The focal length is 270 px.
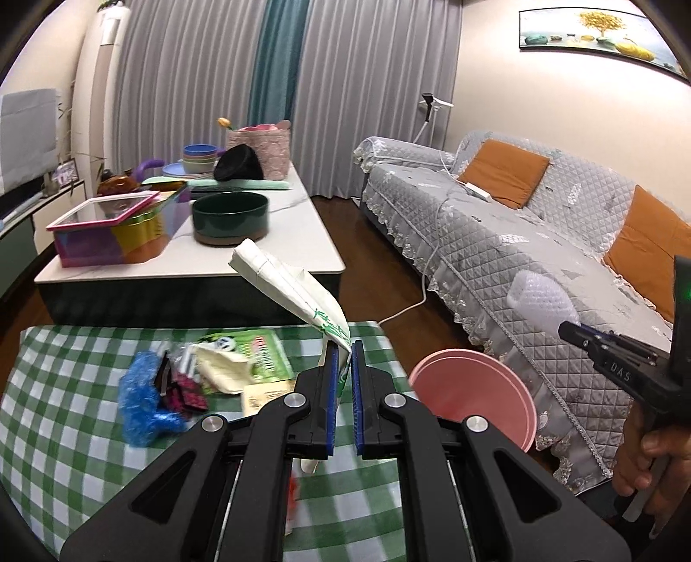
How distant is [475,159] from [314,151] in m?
1.244

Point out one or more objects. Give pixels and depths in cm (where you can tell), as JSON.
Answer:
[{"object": "green packet", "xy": [258, 357], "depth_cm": 33.7}, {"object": "cream paper bag", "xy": [290, 285], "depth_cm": 11.6}, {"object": "grey sofa", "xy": [518, 242], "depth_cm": 65.2}, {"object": "white coffee table", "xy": [277, 242], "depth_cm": 43.3}, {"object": "blue crumpled bag", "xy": [143, 402], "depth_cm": 19.6}, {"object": "green checked table", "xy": [56, 432]}]

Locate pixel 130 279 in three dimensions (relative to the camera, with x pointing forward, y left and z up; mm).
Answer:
(293, 312, 4)

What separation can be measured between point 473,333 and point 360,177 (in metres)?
1.778

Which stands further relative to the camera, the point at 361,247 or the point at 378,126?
the point at 378,126

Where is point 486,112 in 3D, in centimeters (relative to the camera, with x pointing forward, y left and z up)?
(150.9, -107.1, 128.9)

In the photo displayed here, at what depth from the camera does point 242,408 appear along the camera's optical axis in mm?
276

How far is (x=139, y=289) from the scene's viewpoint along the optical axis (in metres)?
0.305

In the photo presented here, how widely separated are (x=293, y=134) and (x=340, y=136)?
380 millimetres

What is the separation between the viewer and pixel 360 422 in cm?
7.5

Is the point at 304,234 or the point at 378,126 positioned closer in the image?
the point at 304,234

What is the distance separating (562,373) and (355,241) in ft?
4.113

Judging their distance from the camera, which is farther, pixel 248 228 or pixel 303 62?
pixel 303 62

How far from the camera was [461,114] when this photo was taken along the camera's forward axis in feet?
5.878

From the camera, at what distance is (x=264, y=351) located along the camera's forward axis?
34.9cm

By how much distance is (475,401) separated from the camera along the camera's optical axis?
1.550 ft

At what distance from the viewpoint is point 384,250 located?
4.828 ft

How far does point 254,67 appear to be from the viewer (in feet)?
4.667
